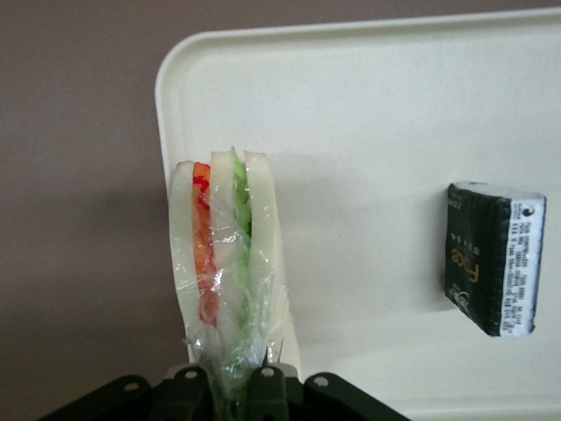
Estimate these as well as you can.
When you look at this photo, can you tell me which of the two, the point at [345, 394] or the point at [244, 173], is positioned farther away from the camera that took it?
the point at [244, 173]
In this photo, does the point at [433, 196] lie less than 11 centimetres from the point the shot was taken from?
no
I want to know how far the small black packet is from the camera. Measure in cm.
~16.0 centimetres
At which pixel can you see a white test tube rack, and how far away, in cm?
I can't spot any white test tube rack.
